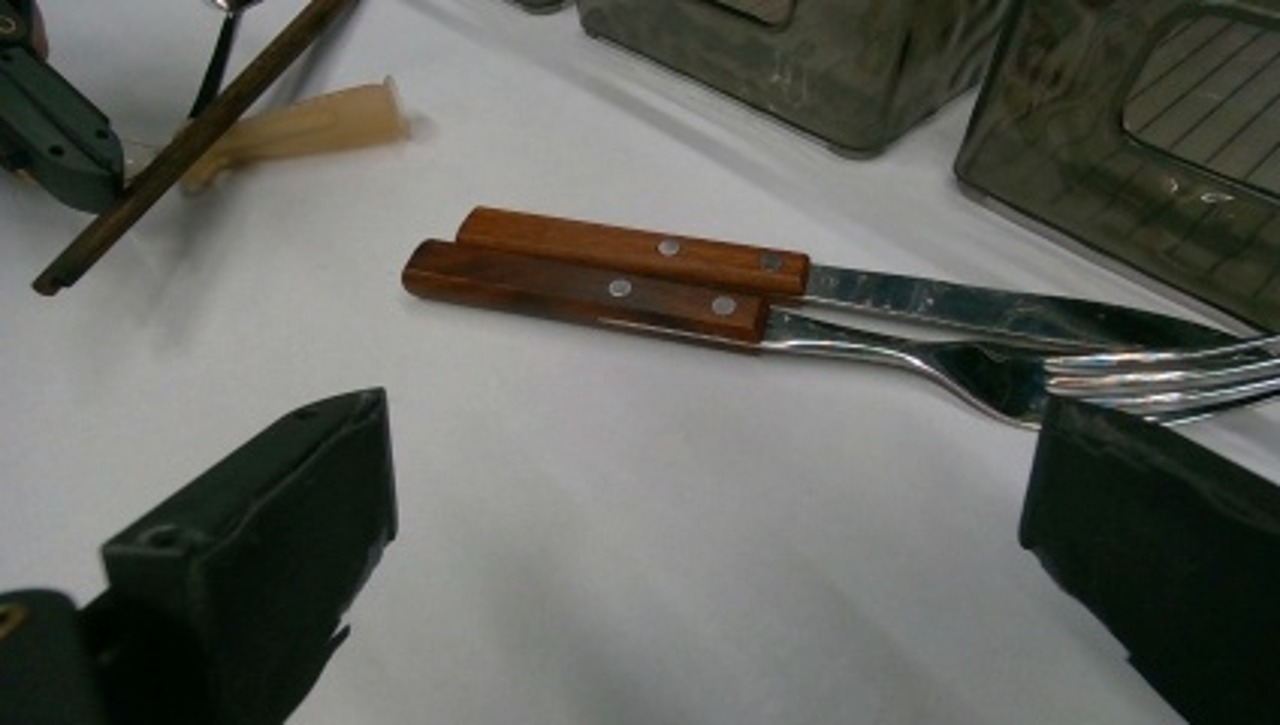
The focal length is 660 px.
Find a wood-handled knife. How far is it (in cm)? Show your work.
Position in the image: (710, 261)
Endpoints: (462, 223), (1197, 344)
Apparent span = √((1197 − 462)² + (344 − 223)²) = 745 px
True span ≈ 18.2 cm
Depth = focal length × true span / apparent span = 660 × 18.2 / 745 = 16.1 cm
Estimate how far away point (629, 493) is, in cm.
14.0
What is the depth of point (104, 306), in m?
0.190
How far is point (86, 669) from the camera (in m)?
0.047
